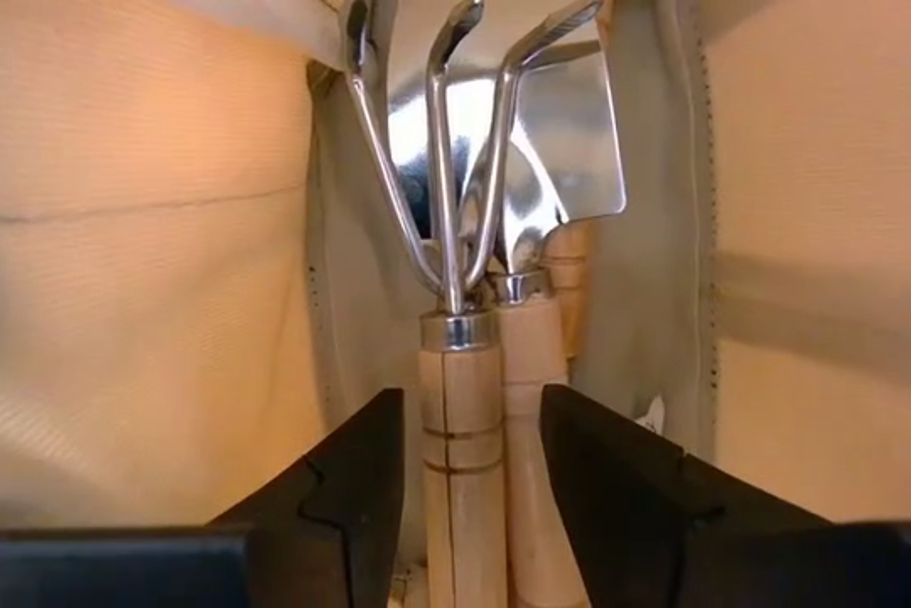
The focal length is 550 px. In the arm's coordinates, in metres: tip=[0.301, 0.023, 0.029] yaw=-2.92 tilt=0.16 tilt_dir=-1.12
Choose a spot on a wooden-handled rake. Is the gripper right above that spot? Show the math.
Wooden-handled rake: pixel (458, 338)
Going straight down, the gripper lands at: (468, 404)
Offset right in the image ≈ -0.003 m
Offset up in the image ≈ 0.016 m
Image right, in the arm's axes = (cos(yaw), sin(yaw)) = (cos(-2.92), sin(-2.92)) = (-0.976, -0.220)
Image up, in the arm's axes = (-sin(yaw), cos(yaw)) = (0.220, -0.976)
Move = offset right × image right + offset up × image up = -0.003 × (-0.976, -0.220) + 0.016 × (0.220, -0.976) = (0.006, -0.015) m
Target = tip + move = (0.301, 0.023) + (0.006, -0.015) = (0.307, 0.008) m
Distance to move = √(0.006² + (-0.015)²) = 0.016 m
Lined up (within 0.02 m)? 0.016 < 0.02, so yes
